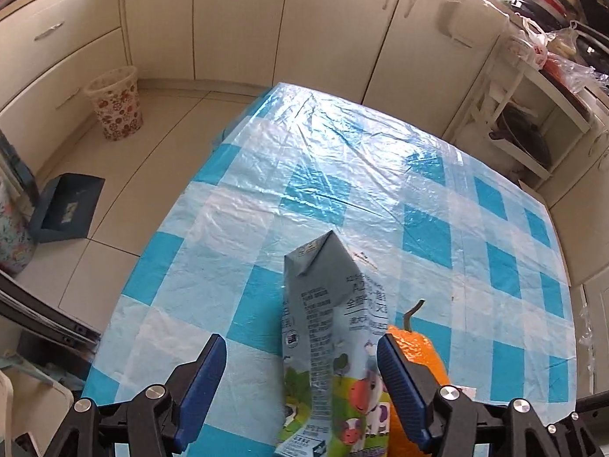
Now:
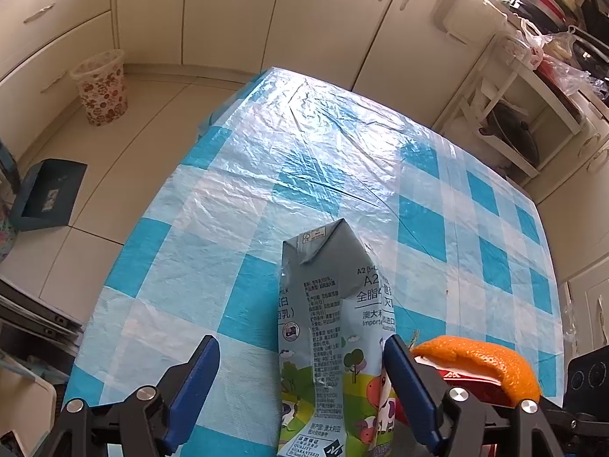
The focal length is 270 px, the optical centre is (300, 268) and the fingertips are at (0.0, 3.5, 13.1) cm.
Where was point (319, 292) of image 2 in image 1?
[314, 301]
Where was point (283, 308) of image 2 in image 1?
[285, 317]
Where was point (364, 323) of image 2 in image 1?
[350, 328]
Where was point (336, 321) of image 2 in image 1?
[329, 328]
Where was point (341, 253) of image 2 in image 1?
[332, 264]
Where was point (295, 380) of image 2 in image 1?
[296, 384]
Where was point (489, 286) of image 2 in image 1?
[496, 292]
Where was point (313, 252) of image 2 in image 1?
[306, 264]
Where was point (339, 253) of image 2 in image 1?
[330, 263]
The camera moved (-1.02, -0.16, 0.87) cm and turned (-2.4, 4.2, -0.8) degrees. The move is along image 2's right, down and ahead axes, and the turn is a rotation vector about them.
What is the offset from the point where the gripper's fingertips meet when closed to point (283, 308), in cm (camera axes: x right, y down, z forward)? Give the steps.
Same point in image 1: (285, 317)
Lens distortion: small
Corrected for the turn = (285, 317) rotated by (2.4, -4.2, 0.8) degrees = (265, 305)
Parallax in x = 265 - 283 = -18 px
Pixels from centre = 265 - 300 = -35 px
Depth = (focal length * move right - pixels from centre * move ahead) / parallax = (270 * (-1.02) - (-35) * 0.87) / (-18) = (-275.4 - (-30.45)) / (-18) = -244.95 / (-18) = 13.6 cm
Right of the camera = (x - centre x) * depth / focal length = (283 - 300) * 13.6 / 270 = -0.9 cm
Down from the camera = (y - centre y) * depth / focal length = (308 - 268) * 13.6 / 270 = 2.0 cm
From the fingertips = (right, down, depth) - fingertips = (-0.9, 2.0, 13.6) - (0.0, 3.5, 13.1) = (-0.9, -1.5, 0.5) cm
If I closed now, would that point be between the fingertips? maybe
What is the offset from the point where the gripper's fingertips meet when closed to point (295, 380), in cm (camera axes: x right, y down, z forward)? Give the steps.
Same point in image 1: (296, 384)
Lens distortion: small
Corrected for the turn = (296, 384) rotated by (2.4, -4.2, 0.8) degrees = (275, 371)
Parallax in x = 275 - 295 = -20 px
Pixels from centre = 275 - 300 = -25 px
Depth = (focal length * move right - pixels from centre * move ahead) / parallax = (270 * (-1.02) - (-25) * 0.87) / (-20) = (-275.4 - (-21.75)) / (-20) = -253.65 / (-20) = 12.7 cm
Right of the camera ~ -0.2 cm
Down from the camera ~ 5.6 cm
From the fingertips = (right, down, depth) - fingertips = (-0.2, 5.6, 12.7) - (0.0, 3.5, 13.1) = (-0.2, 2.1, -0.4) cm
If I closed now, would that point be between the fingertips? no
